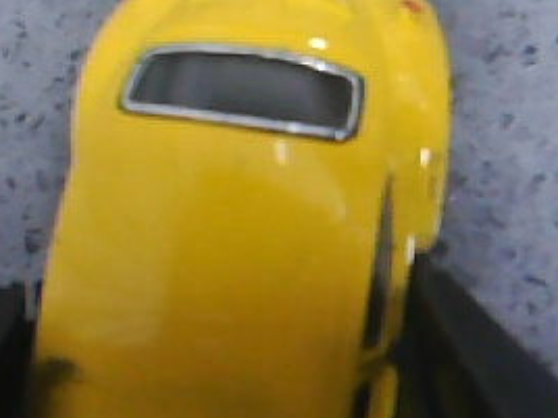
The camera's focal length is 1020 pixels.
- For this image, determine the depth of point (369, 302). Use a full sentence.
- The depth of point (369, 302) is 10.8 cm.
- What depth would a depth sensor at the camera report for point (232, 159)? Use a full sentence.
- The camera sees point (232, 159) at a depth of 10.6 cm.
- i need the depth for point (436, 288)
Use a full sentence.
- The distance from the camera to point (436, 288) is 11.5 cm.
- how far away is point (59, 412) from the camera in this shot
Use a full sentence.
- The range from the camera to point (59, 412) is 10.7 cm.
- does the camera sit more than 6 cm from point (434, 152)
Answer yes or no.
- Yes
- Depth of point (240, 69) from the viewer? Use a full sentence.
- Point (240, 69) is at a depth of 11.0 cm.
